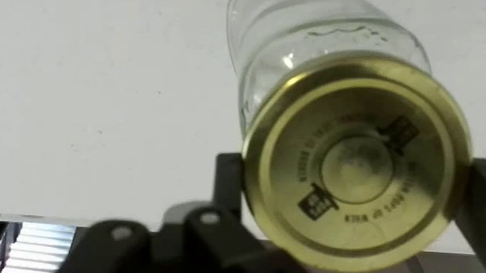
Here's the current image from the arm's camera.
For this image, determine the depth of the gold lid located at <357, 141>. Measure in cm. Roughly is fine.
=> 16 centimetres
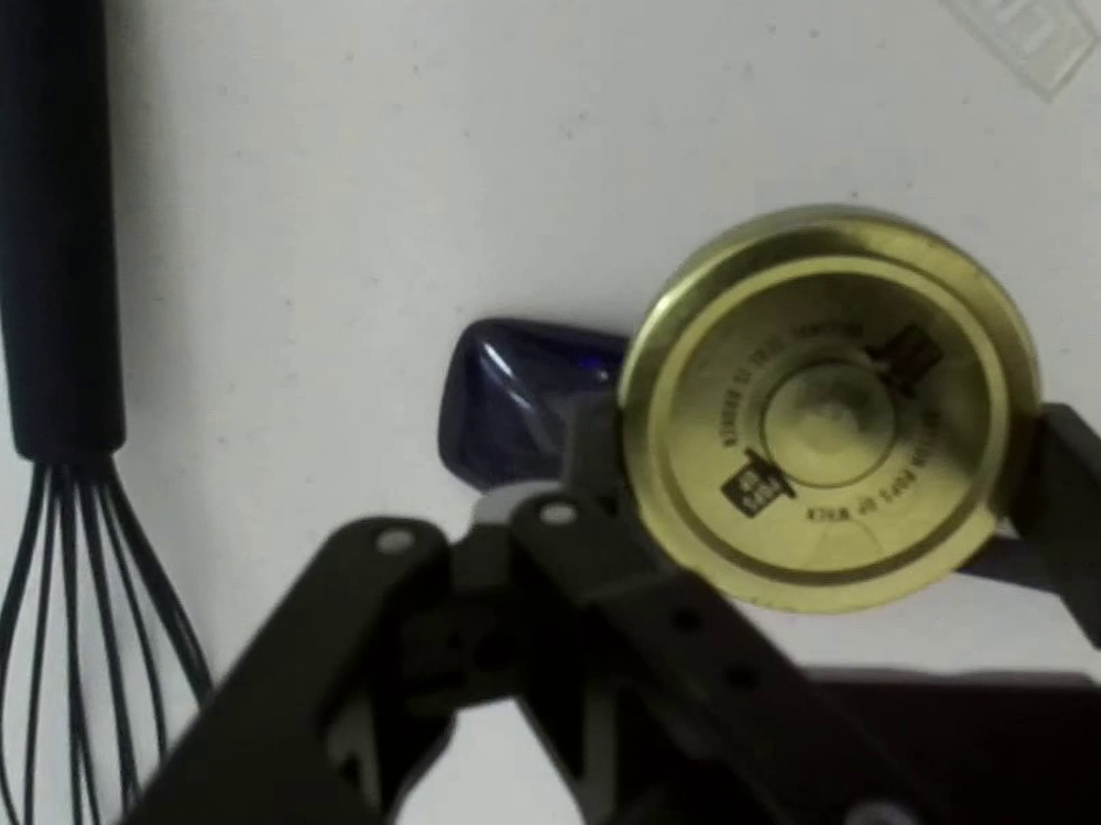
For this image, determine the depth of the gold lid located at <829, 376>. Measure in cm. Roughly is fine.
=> 16 centimetres
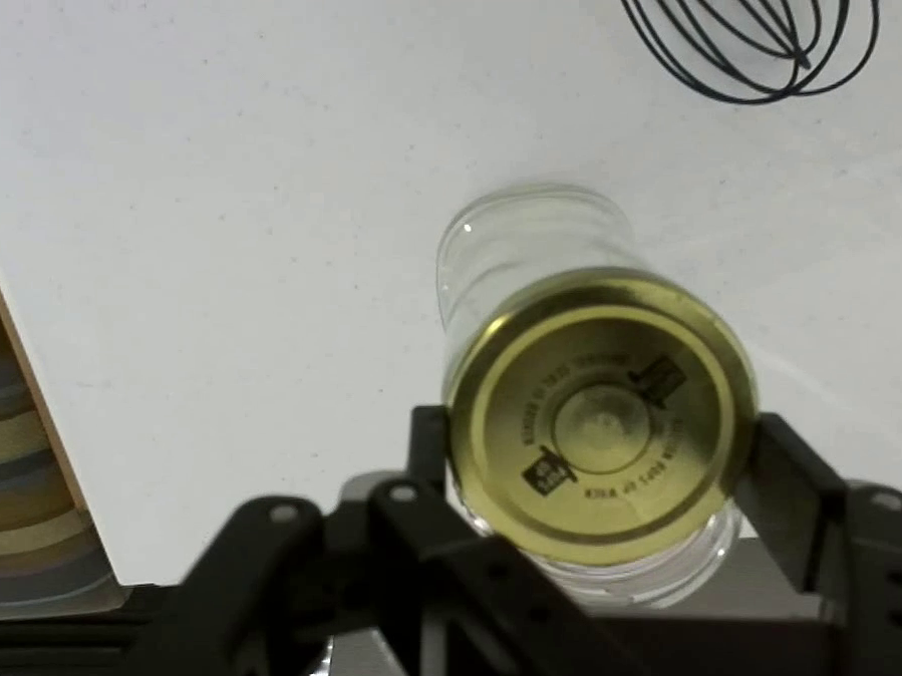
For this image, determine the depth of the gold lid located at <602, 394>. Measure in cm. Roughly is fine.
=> 15 centimetres
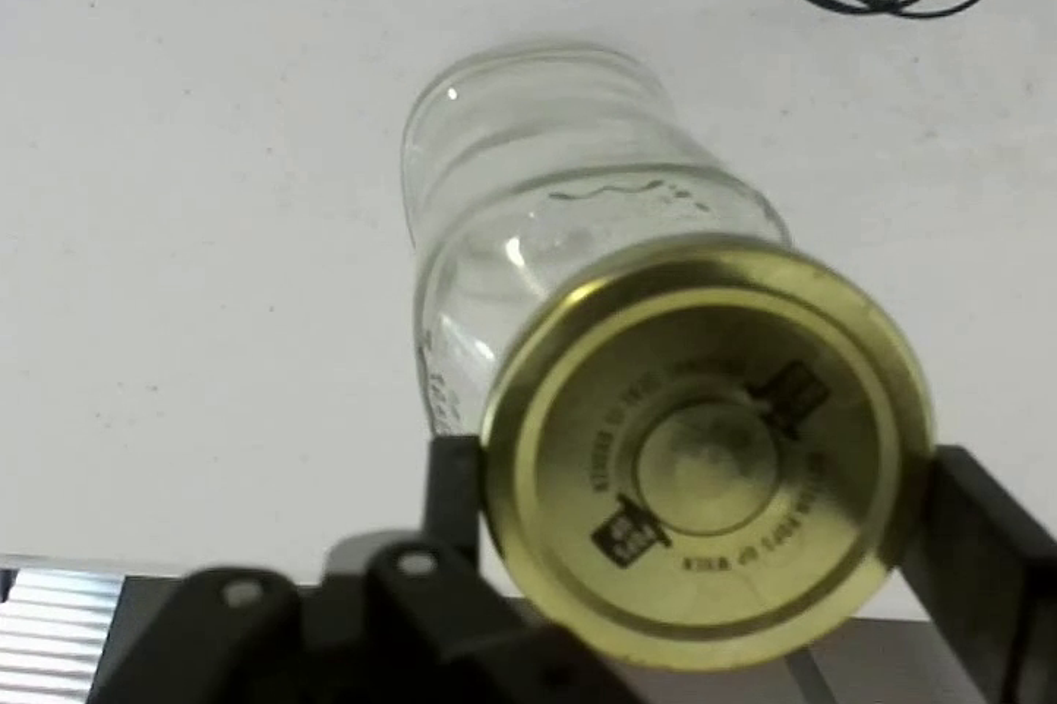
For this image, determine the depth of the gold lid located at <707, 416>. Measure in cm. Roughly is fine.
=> 15 centimetres
